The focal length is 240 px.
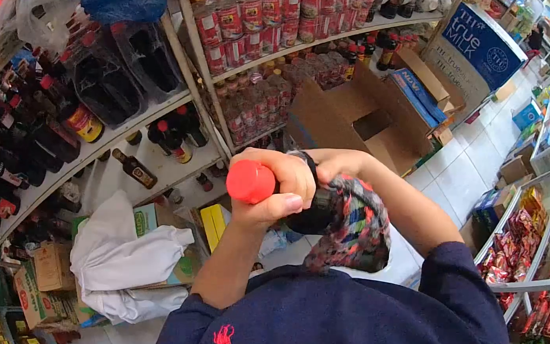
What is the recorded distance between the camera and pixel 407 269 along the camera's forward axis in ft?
1.089

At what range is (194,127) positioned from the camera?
85.7 cm

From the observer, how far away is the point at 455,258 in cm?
24.2

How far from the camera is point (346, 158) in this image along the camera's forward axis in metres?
0.254

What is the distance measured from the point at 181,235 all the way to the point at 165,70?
0.459 m

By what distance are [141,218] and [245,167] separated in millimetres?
609

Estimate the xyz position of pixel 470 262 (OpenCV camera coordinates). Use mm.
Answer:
(266, 119, 231)

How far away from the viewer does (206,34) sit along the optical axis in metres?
0.444

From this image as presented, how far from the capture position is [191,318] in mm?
250

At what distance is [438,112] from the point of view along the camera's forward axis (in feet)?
2.518

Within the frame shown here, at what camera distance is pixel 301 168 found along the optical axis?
7.87 inches

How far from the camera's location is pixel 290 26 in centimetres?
53.7

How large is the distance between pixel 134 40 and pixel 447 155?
1.822 meters

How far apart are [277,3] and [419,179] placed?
4.534 ft

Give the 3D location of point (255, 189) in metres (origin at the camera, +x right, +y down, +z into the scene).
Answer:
(-0.013, 0.012, 0.166)

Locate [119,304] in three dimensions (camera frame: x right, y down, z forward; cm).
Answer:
(-44.6, 36.8, 50.3)

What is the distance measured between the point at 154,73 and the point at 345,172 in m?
0.485
